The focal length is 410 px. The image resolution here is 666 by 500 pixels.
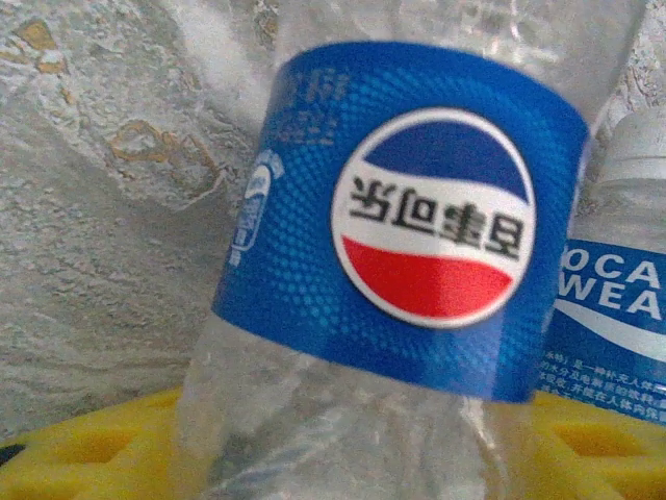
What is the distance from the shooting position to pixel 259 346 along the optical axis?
2.40 inches

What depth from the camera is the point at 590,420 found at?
0.228 feet

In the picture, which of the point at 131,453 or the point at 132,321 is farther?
the point at 132,321

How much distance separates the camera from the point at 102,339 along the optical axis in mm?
83

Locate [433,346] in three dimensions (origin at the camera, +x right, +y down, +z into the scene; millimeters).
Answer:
(13, 13, 56)

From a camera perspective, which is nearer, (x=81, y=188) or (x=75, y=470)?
(x=75, y=470)

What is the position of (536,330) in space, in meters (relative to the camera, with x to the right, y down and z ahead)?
(0.031, 0.012, 0.063)

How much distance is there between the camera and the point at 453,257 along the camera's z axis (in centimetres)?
5.6

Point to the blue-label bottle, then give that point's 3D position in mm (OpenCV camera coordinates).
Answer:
(406, 208), at (9, -6, 55)

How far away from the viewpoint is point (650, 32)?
157 millimetres

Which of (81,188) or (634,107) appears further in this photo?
(634,107)

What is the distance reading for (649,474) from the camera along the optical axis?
0.056 m

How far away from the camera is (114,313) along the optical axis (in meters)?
0.084

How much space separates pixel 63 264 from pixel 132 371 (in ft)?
0.086

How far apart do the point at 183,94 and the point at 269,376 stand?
0.200 ft

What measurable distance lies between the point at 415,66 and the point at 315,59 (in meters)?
0.015

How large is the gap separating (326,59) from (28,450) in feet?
0.246

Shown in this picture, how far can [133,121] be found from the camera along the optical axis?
0.081m
